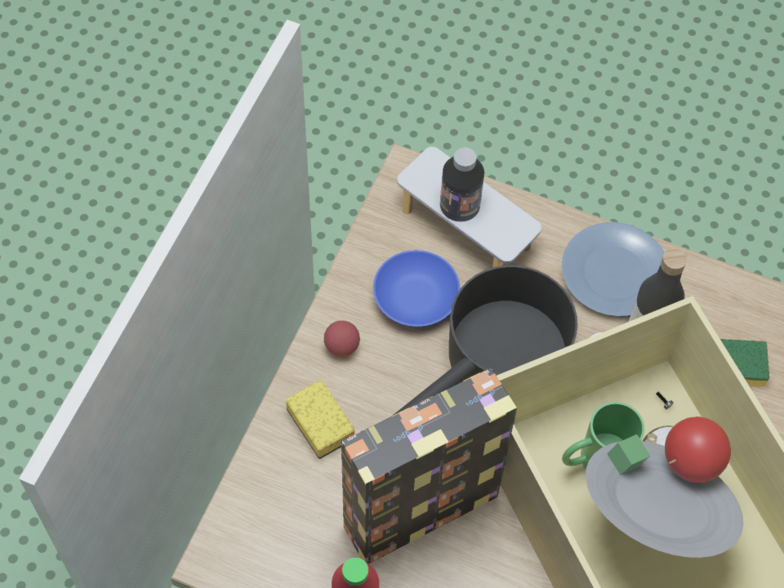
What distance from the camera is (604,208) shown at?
116.65 inches

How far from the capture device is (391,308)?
2114 mm

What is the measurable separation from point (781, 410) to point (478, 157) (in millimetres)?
1110

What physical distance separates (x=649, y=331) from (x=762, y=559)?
326mm

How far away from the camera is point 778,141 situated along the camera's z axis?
304.8cm

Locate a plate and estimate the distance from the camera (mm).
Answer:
(665,505), 1849 mm

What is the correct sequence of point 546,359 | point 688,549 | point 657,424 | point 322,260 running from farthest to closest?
1. point 322,260
2. point 657,424
3. point 546,359
4. point 688,549

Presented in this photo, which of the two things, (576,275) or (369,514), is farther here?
(576,275)

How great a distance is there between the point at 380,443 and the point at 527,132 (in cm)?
144.7

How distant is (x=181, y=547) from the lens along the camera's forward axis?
100.36 inches

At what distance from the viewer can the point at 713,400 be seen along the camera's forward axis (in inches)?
78.31

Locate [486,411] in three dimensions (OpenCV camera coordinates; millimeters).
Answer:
(109, 135, 1740)

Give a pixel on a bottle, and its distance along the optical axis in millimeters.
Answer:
(461, 186), 2039 millimeters

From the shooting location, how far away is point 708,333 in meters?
1.925

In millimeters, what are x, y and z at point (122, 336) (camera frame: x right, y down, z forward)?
(-338, 54, 1890)

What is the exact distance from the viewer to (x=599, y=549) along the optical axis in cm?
195.4

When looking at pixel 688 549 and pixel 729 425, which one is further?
pixel 729 425

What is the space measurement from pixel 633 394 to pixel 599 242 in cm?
24.1

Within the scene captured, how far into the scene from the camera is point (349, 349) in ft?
6.738
